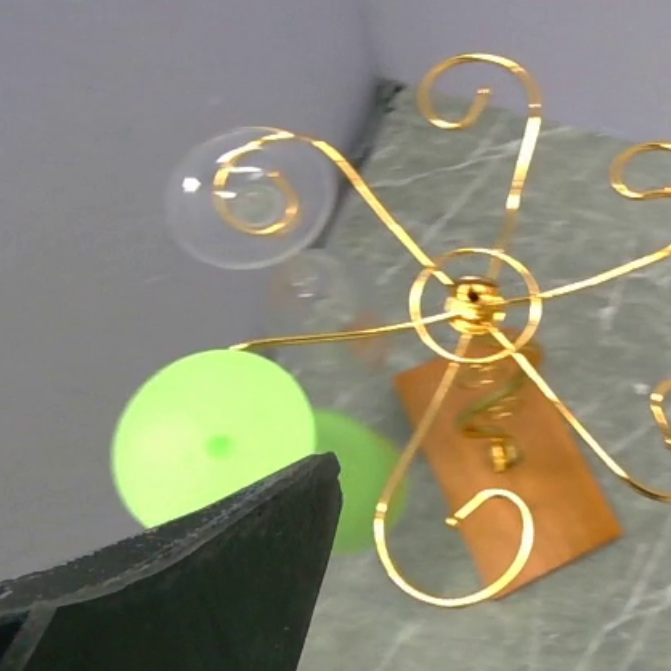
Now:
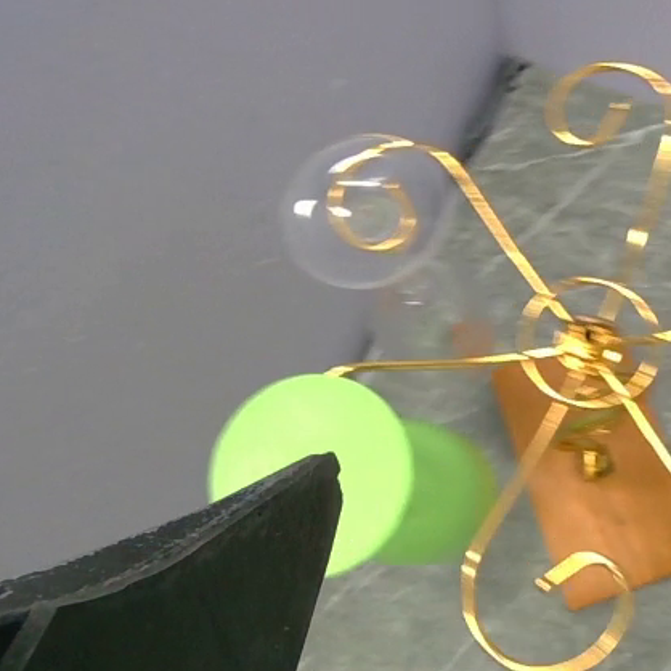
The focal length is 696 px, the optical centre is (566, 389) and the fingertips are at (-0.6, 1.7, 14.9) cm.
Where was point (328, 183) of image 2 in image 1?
[212, 172]
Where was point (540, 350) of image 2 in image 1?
[431, 317]
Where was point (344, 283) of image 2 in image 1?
[229, 264]
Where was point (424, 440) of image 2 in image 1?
[330, 420]
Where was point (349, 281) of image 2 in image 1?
[234, 262]
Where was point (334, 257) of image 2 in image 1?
[219, 240]
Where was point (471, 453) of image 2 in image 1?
[380, 446]
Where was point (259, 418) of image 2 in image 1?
[160, 397]
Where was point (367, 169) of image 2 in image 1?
[250, 160]
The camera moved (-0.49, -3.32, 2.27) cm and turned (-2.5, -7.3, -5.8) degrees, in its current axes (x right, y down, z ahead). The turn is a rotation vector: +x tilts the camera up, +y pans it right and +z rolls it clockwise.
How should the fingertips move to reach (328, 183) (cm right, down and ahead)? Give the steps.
Same point in image 1: (212, 172)
Lens distortion: small
Corrected for the turn = (212, 172) rotated by (2.5, 7.3, 5.8) degrees = (337, 121)
Disparity in y = 121 − 183 = -62 px
Pixels from centre = 121 − 389 = -268 px
Depth = (focal length × move down − pixels from centre × move ahead) / disparity = (696 × (-3.32) − (-268) × 2.27) / (-62) = (-2310.72 − (-608.36)) / (-62) = -1702.36 / (-62) = 27.5 cm
Right of the camera = (x − centre x) × depth / focal length = (328 − 566) × 27.5 / 696 = -9.4 cm
Down from the camera = (y − centre y) × depth / focal length = (183 − 389) × 27.5 / 696 = -8.1 cm
From the fingertips = (right, down, depth) − fingertips = (-9.4, -8.1, 27.5) − (-0.6, 1.7, 14.9) = (-8.8, -9.8, 12.6) cm
Would the fingertips close on that exact spot? no
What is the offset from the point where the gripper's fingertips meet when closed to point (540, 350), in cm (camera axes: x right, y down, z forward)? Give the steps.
Same point in image 1: (431, 317)
Lens distortion: small
Corrected for the turn = (431, 317) rotated by (2.5, 7.3, 5.8) degrees = (530, 279)
Disparity in y = 279 − 350 = -71 px
Pixels from centre = 279 − 389 = -110 px
Depth = (focal length × move down − pixels from centre × move ahead) / disparity = (696 × (-3.32) − (-110) × 2.27) / (-71) = (-2310.72 − (-249.7)) / (-71) = -2061.02 / (-71) = 29.0 cm
Right of the camera = (x − centre x) × depth / focal length = (540 − 566) × 29.0 / 696 = -1.1 cm
Down from the camera = (y − centre y) × depth / focal length = (350 − 389) × 29.0 / 696 = -1.6 cm
From the fingertips = (right, down, depth) − fingertips = (-1.1, -1.6, 29.0) − (-0.6, 1.7, 14.9) = (-0.5, -3.3, 14.1) cm
Would the fingertips close on that exact spot? no
